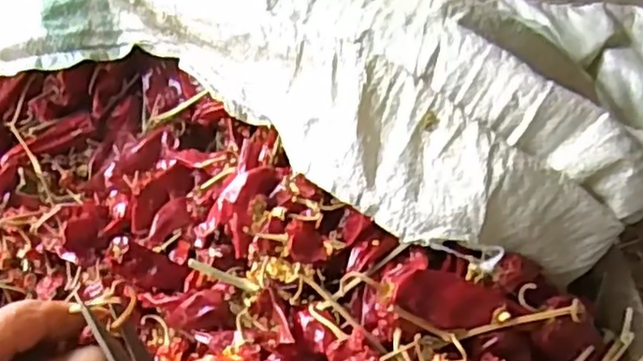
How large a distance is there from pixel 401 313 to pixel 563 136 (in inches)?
6.52

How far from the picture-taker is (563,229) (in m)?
0.448

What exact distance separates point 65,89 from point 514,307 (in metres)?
0.427

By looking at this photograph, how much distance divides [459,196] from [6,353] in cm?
27.6

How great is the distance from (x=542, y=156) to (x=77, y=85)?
402 mm

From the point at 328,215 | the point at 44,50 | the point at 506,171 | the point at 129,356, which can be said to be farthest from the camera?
the point at 44,50

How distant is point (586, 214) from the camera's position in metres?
0.441

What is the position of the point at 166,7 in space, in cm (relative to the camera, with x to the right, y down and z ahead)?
(-12.0, -13.2, 50.9)

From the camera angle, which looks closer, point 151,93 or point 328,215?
point 328,215

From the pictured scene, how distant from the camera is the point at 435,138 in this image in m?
0.434

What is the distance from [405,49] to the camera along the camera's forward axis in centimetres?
48.7

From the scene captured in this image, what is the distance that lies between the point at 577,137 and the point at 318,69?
0.581 feet

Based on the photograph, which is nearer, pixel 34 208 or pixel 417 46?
pixel 417 46

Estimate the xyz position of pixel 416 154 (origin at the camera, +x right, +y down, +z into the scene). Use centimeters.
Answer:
(6.0, -1.6, 43.2)

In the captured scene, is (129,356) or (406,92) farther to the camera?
(406,92)

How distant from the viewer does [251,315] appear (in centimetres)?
48.5

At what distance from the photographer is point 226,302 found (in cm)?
48.2

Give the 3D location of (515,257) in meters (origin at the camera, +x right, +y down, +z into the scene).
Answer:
(0.124, 0.051, 0.438)

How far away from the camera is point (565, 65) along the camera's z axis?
561 millimetres

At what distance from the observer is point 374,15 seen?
506mm

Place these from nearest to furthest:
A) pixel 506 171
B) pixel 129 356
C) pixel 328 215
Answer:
pixel 129 356
pixel 506 171
pixel 328 215

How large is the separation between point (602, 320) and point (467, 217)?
188 mm

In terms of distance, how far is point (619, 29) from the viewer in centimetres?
121.0
